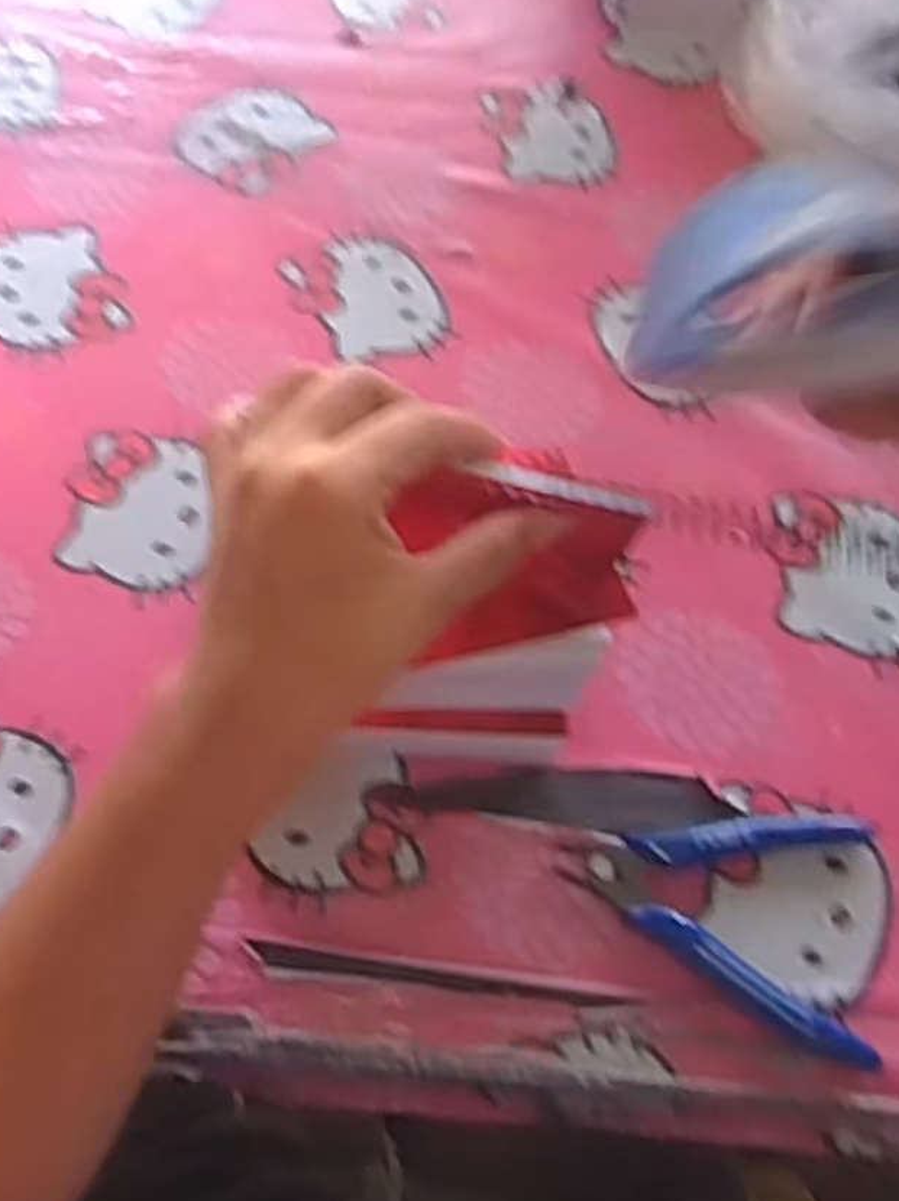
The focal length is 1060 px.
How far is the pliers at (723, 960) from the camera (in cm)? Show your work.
Opposite edges: (578, 881), (885, 881)
True size across the line of sight: about 11.6 cm
Size in the image = 885 - 578 = 307 px
Distance from the camera = focal length * true size / size in the image = 1060 * 11.6 / 307 = 40.1 cm
